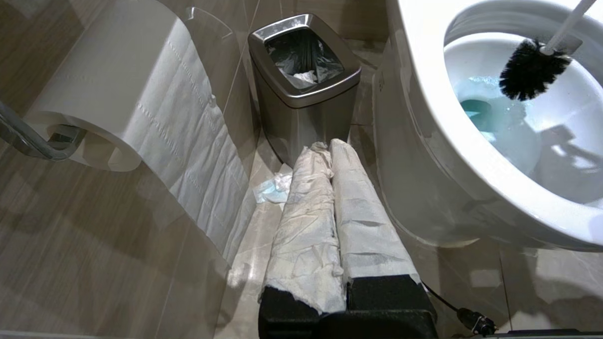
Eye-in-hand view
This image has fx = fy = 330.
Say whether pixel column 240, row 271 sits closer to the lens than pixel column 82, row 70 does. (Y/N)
N
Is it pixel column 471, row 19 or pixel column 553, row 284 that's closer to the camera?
pixel column 471, row 19
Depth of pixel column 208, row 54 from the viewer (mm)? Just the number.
507
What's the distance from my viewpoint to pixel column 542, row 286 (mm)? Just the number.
742
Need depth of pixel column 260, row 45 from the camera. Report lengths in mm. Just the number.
669
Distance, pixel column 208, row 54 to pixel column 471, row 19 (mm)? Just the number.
446
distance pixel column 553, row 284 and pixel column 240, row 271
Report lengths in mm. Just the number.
713
